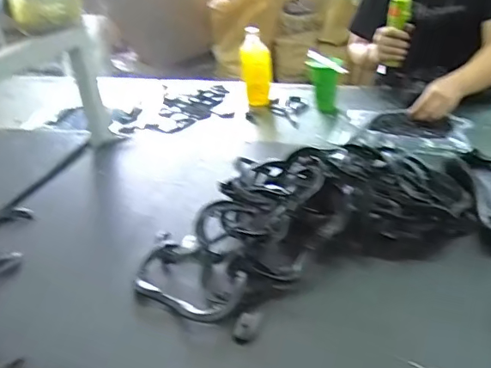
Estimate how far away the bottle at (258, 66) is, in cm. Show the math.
Edges: (252, 26), (260, 106)
Actual size ≈ 23.3 cm
Size in pixels = √((260 - 252)² + (106 - 26)²) = 80 px
Focal length ≈ 480 px
Depth = focal length · actual size / size in pixels = 480 · 23.3 / 80 = 139.8 cm
